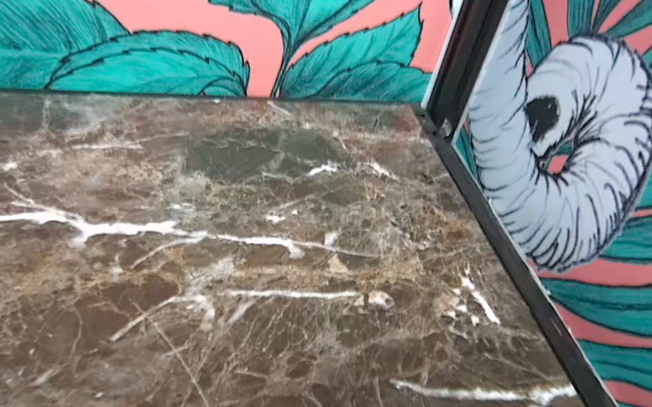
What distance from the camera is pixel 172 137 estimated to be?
0.384 m

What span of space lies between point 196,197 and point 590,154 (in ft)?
0.961

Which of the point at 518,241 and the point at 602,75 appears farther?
the point at 518,241

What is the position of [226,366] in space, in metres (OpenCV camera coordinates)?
(-0.054, 0.084, 0.254)

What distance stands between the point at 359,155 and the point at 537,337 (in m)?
0.194

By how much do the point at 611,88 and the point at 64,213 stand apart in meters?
0.381

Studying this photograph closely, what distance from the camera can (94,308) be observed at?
10.47 inches

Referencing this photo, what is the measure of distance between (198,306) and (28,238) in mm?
112

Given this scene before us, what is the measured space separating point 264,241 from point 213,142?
4.18 inches

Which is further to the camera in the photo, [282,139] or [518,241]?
[518,241]

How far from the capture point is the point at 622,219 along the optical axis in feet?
1.098

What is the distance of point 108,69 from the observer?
44.2 centimetres

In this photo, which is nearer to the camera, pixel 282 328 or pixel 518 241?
pixel 282 328

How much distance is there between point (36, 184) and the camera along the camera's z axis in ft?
1.068

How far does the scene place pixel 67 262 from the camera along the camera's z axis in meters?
0.285

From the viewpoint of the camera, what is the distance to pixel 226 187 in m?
0.355

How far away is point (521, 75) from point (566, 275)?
6.81 inches

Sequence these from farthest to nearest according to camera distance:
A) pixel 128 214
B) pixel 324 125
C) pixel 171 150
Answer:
pixel 324 125 > pixel 171 150 > pixel 128 214

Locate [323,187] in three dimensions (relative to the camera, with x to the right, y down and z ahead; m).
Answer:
(-0.002, -0.009, 0.373)

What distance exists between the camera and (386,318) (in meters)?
0.294

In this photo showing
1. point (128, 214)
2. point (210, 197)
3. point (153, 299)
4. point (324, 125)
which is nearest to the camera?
point (153, 299)

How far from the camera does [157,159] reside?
0.363 metres

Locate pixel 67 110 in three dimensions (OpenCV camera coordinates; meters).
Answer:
(-0.201, -0.065, 0.387)
